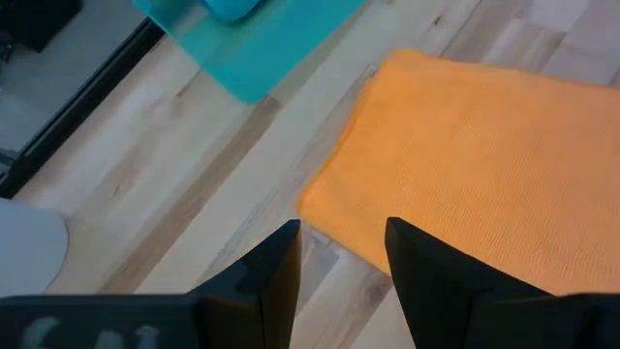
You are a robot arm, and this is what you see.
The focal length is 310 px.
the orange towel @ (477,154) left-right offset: Right 123 mm
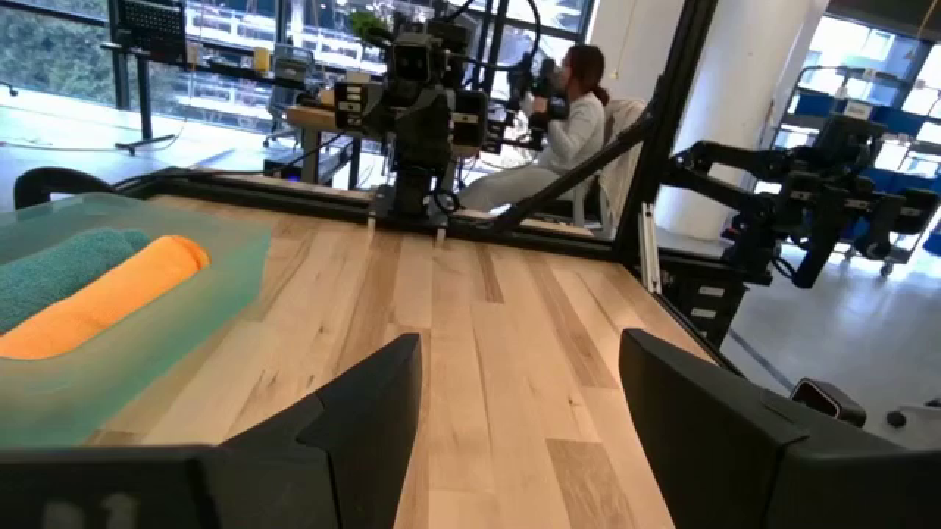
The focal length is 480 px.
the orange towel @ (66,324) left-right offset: Left 273 mm
